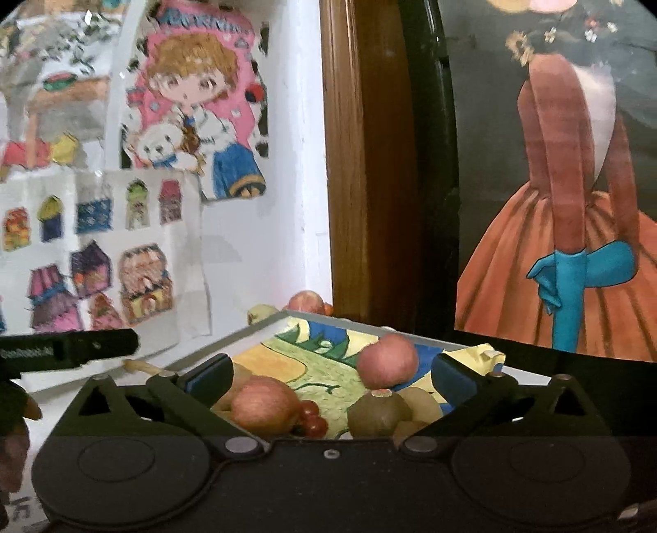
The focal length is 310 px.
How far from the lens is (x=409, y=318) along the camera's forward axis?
69.4cm

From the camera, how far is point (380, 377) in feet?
1.05

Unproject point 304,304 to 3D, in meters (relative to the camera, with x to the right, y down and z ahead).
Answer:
(-0.049, 0.036, 0.534)

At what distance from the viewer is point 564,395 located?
0.07 meters

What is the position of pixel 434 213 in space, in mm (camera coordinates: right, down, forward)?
(226, -154, 643)

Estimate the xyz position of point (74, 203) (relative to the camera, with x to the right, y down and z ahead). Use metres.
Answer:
(-0.315, -0.098, 0.266)

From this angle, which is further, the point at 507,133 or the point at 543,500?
the point at 507,133

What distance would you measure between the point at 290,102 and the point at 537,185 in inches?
20.19

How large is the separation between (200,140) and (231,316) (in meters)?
0.29

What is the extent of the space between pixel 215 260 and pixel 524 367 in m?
0.68

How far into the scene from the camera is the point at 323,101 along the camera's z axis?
0.49m

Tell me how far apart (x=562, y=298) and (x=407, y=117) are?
1.665 ft

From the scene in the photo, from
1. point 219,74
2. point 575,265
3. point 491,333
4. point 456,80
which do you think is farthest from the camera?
point 491,333

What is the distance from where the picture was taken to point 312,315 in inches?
19.85

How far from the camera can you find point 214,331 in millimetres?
471

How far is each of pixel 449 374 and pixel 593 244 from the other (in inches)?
23.06

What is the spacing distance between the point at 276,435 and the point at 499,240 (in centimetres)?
56.0

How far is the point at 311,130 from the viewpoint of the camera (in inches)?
20.93

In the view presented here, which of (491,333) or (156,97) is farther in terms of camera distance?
(491,333)

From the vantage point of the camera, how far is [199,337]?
44.9 cm

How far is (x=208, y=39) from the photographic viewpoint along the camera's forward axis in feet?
1.15

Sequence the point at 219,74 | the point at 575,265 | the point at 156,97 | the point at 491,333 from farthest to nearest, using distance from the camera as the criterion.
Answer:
the point at 491,333
the point at 575,265
the point at 219,74
the point at 156,97

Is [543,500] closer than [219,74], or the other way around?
[543,500]
